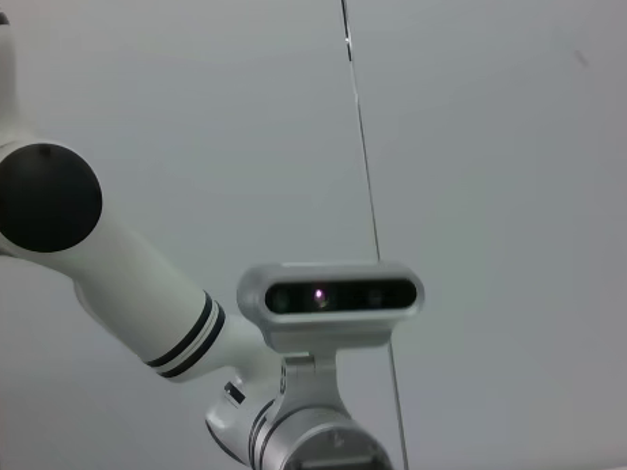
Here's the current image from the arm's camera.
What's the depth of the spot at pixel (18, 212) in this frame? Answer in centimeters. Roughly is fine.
In camera coordinates, the spot at pixel (18, 212) has a depth of 42 centimeters.
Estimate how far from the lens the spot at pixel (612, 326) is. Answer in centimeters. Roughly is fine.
The spot at pixel (612, 326) has a depth from the camera of 84 centimeters.
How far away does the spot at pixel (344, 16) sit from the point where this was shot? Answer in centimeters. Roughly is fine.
Relative to the camera, the spot at pixel (344, 16) sits at a depth of 84 centimeters.
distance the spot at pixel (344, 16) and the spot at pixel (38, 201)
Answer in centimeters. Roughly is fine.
From the spot at pixel (344, 16) to the spot at pixel (38, 201) it is 50 centimeters.
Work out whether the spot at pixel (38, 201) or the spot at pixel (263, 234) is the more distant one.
Of the pair the spot at pixel (38, 201) and the spot at pixel (263, 234), the one farther out is the spot at pixel (263, 234).
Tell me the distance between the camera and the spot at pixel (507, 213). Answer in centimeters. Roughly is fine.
The depth at the spot at pixel (507, 213) is 84 centimeters.
